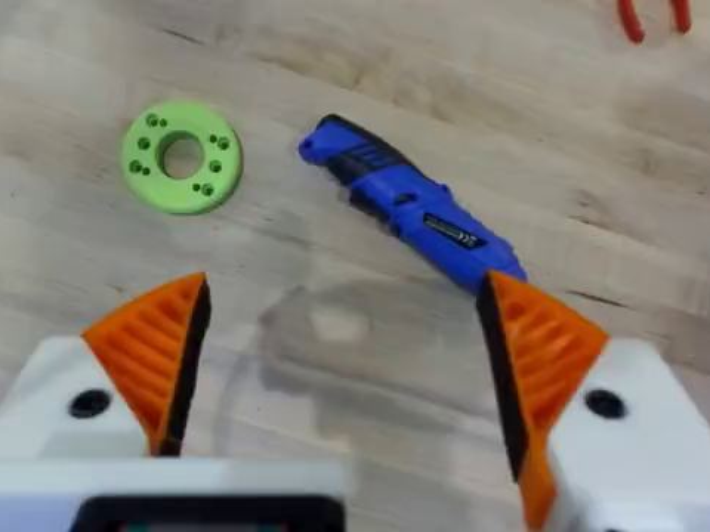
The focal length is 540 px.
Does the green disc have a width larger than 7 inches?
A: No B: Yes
A
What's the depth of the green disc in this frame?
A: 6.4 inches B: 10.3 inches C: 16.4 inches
C
